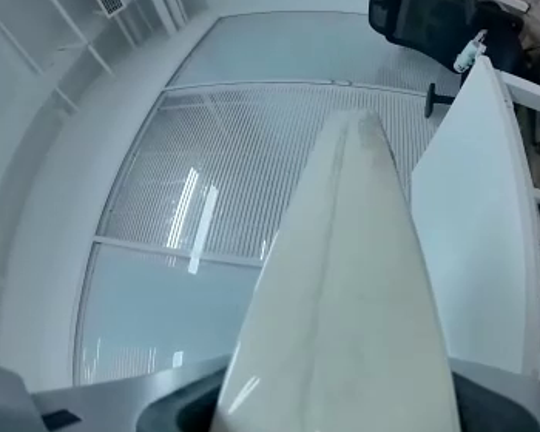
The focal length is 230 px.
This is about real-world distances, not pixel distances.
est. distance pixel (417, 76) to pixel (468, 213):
48.8 inches.
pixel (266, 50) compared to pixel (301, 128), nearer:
Pixel (301, 128).
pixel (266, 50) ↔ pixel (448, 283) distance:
69.9 inches.
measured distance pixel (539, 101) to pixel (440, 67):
47.2 inches.
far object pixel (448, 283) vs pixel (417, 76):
Pixel (417, 76).
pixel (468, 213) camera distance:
14.8 inches.
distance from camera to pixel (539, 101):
11.1 inches.
